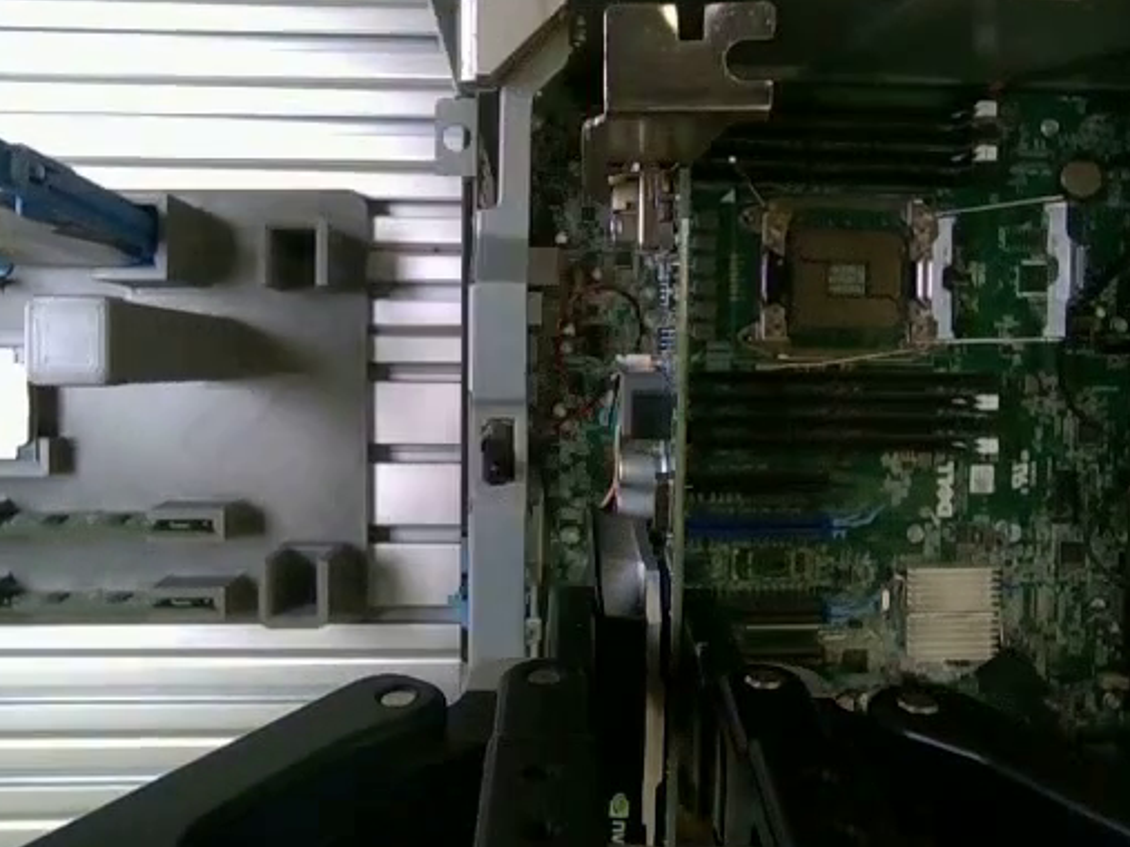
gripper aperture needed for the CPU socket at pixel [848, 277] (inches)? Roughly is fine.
Somewhere near 3 inches.

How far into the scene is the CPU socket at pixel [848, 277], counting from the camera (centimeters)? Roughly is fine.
It's roughly 41 centimeters from the lens.

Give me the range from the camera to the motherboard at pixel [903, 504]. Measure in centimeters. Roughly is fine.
Looks like 42 centimeters.

